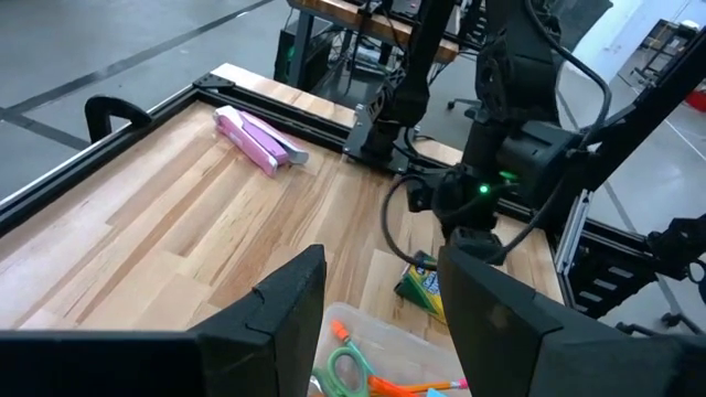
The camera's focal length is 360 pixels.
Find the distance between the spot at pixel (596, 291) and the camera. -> Roughly 74.4 centimeters.
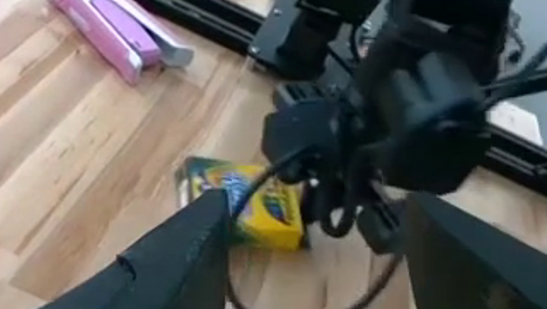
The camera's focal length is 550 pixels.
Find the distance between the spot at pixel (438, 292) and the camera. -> Roughly 8.8 centimeters.
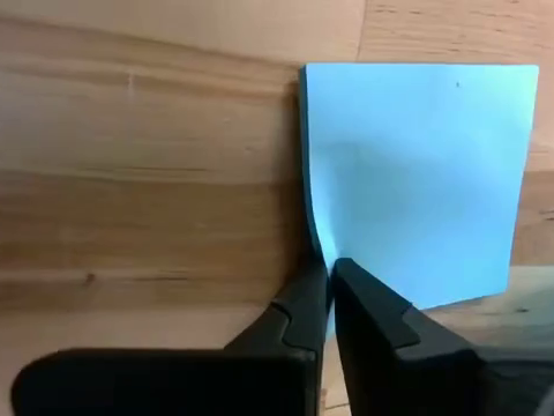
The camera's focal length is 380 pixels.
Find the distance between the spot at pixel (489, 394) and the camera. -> Roughly 3.4 centimeters.
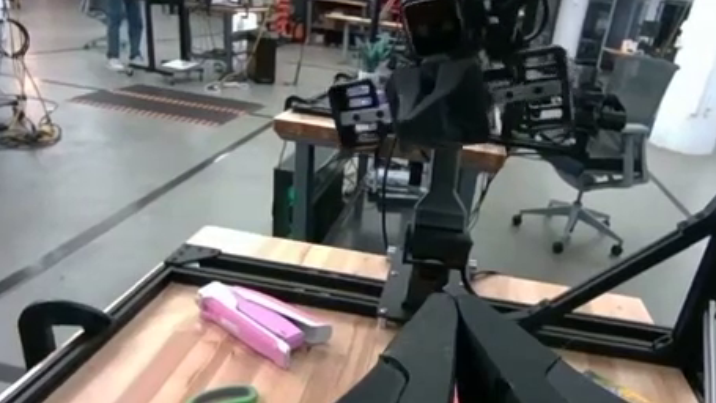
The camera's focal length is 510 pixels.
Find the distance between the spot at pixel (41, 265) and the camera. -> Roughly 242.0 centimeters.
